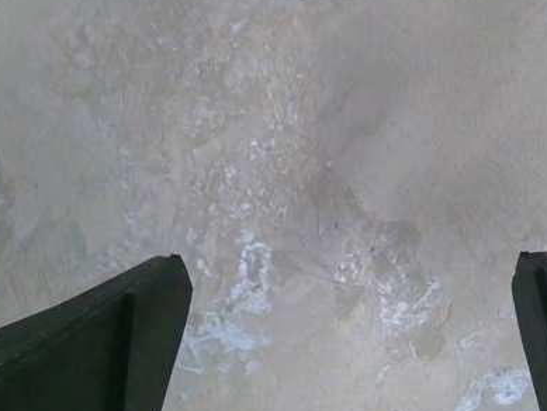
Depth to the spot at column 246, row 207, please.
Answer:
The distance between the lens and the spot at column 246, row 207 is 25.1 cm.
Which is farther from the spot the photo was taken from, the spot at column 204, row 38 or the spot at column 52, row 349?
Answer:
When the spot at column 204, row 38 and the spot at column 52, row 349 are compared by camera distance, the farther is the spot at column 204, row 38.
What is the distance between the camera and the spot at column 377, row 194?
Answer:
The image puts the spot at column 377, row 194 at a depth of 23.4 cm.
